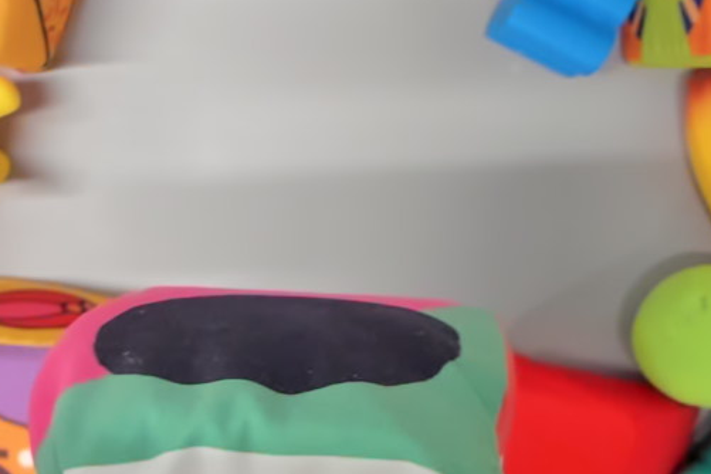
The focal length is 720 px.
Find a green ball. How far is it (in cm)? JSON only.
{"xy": [680, 322], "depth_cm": 29.4}
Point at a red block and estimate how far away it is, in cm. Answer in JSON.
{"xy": [595, 447], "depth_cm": 30.8}
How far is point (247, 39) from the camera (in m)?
0.30
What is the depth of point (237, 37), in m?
0.30
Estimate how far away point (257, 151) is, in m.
0.32
